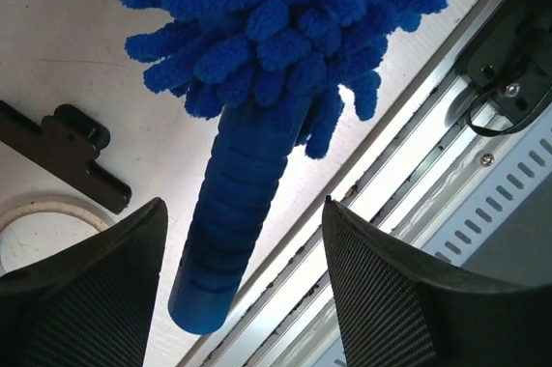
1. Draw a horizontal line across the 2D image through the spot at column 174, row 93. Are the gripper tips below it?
yes
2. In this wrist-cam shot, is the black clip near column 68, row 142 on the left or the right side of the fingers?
left
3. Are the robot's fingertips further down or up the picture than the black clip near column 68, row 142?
down
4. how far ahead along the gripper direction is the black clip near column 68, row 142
2.7 inches
